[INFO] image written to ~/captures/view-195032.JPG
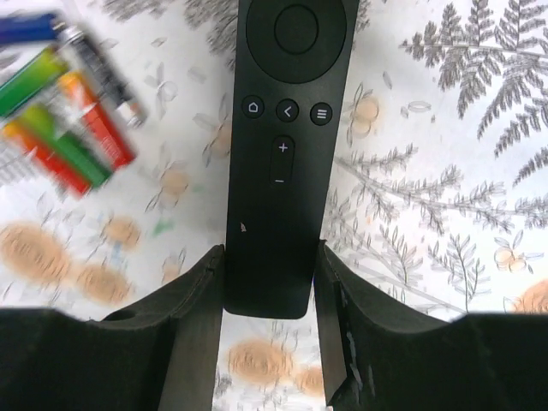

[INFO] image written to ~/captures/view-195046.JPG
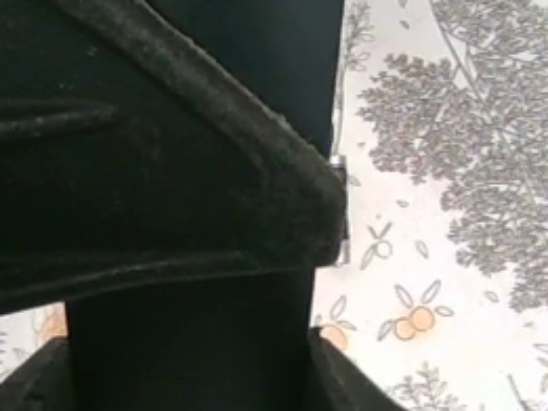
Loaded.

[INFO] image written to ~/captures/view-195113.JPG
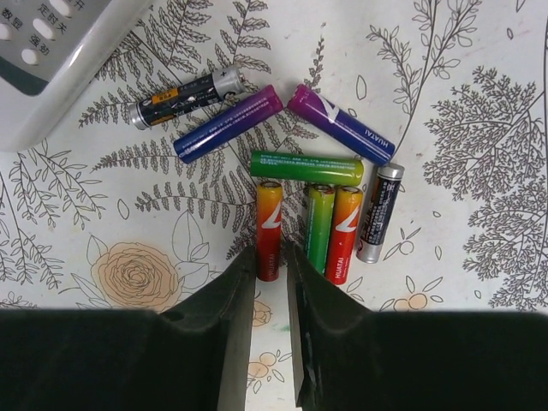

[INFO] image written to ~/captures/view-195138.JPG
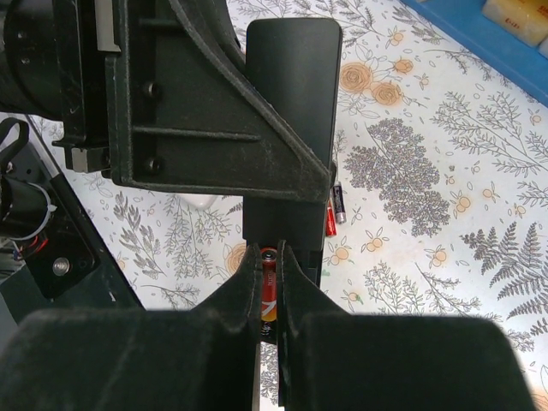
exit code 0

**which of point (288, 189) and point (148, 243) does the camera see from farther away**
Point (148, 243)

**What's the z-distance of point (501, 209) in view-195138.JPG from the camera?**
32.6 cm

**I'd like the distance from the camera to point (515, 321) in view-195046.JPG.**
33.0 cm

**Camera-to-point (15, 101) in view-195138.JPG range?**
15.0 cm

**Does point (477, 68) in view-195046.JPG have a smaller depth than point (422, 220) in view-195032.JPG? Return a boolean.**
False

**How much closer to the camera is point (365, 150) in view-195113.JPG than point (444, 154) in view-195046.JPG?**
20.7 cm

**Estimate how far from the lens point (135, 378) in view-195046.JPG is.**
13.0 cm

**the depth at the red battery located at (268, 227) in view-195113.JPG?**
13.7 cm

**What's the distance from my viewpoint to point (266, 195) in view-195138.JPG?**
13.6 cm

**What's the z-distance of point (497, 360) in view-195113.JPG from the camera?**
3.2 cm

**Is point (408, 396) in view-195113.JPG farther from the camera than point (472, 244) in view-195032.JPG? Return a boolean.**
False

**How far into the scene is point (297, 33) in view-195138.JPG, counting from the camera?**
12.6 cm

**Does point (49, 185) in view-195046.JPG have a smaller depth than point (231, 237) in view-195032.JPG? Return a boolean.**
True

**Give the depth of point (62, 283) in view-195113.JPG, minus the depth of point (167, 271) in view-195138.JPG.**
-19.6 cm

